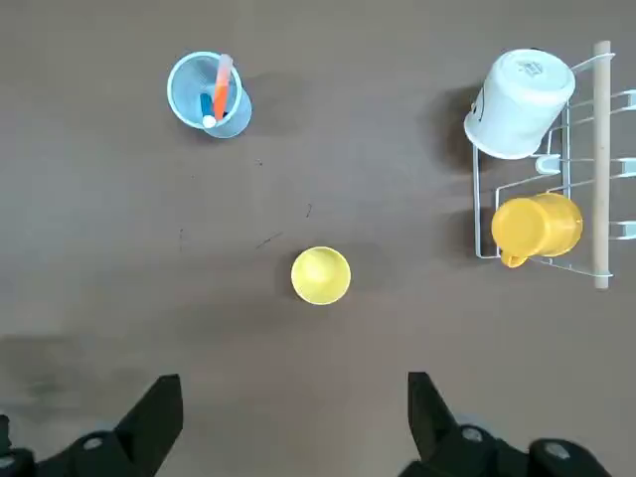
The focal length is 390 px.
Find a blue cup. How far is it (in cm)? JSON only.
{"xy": [193, 75], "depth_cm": 48.5}
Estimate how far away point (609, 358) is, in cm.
58.1
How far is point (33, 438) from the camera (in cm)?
61.9
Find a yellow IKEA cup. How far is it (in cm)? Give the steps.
Pixel: (542, 224)
Endpoints: (494, 238), (580, 215)
Apparent size = sqrt((580 - 494)^2 + (238 - 215)^2) = 89 px
Actual size: about 9.7 cm
Depth = focal length * actual size / apparent size = 390 * 9.7 / 89 = 42.5 cm
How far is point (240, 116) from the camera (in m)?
0.515
